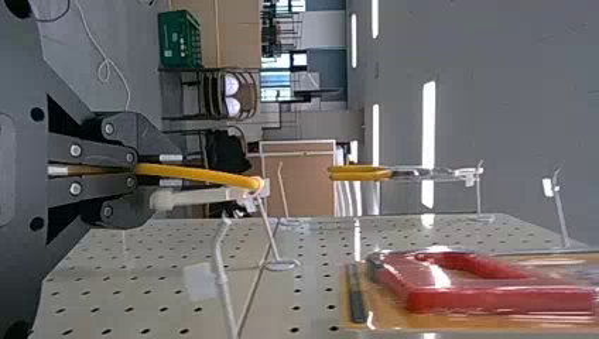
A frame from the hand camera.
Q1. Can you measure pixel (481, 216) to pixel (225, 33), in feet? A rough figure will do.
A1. 11 feet

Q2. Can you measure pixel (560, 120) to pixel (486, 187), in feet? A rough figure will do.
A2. 2 feet

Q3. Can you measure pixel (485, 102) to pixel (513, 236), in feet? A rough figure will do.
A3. 6 feet

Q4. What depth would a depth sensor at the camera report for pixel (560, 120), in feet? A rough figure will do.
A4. 5 feet

